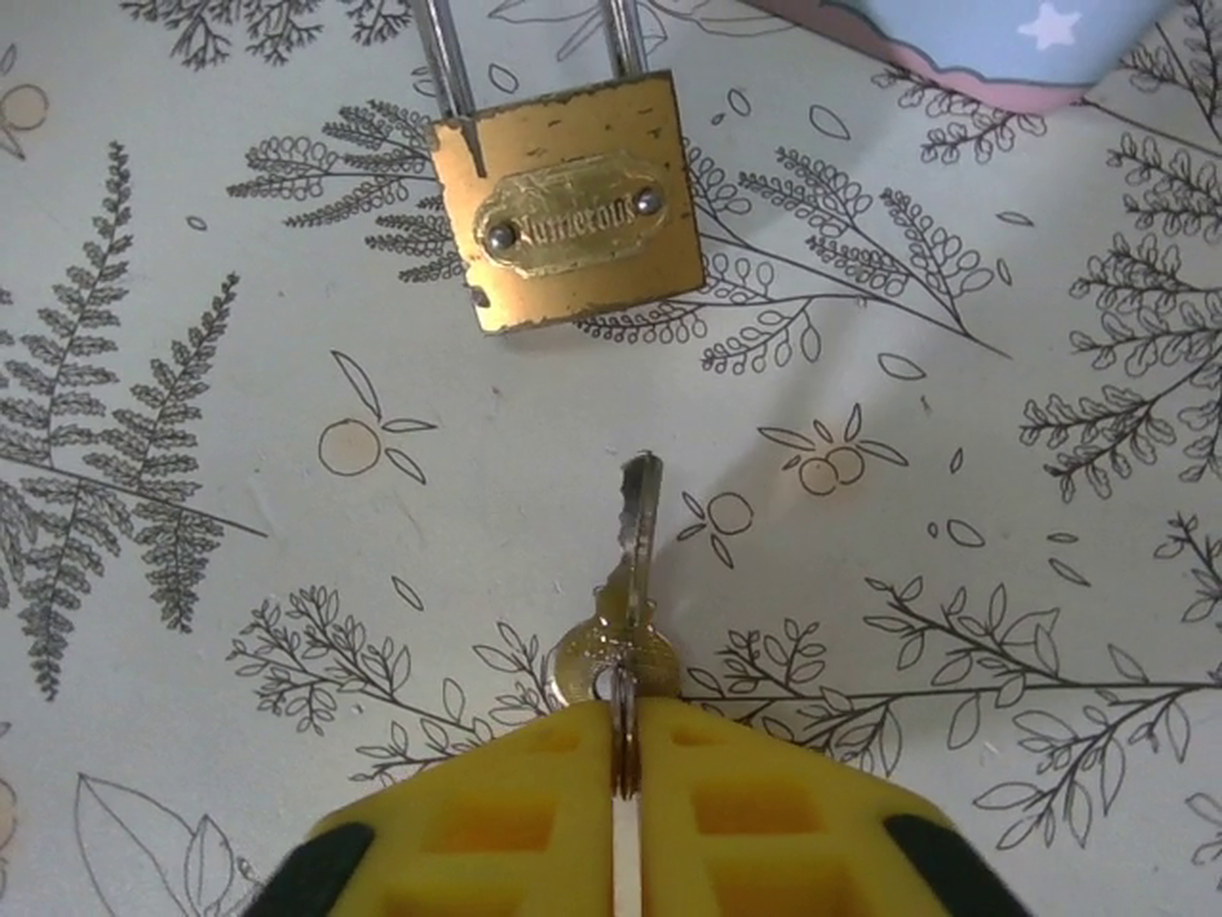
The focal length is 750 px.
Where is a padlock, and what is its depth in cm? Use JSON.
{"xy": [566, 186], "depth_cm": 8.6}
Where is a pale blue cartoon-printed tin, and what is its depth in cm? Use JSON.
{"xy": [1020, 56], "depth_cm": 9.5}
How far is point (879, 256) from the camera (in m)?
0.103
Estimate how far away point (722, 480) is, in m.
0.100
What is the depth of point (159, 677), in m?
0.098
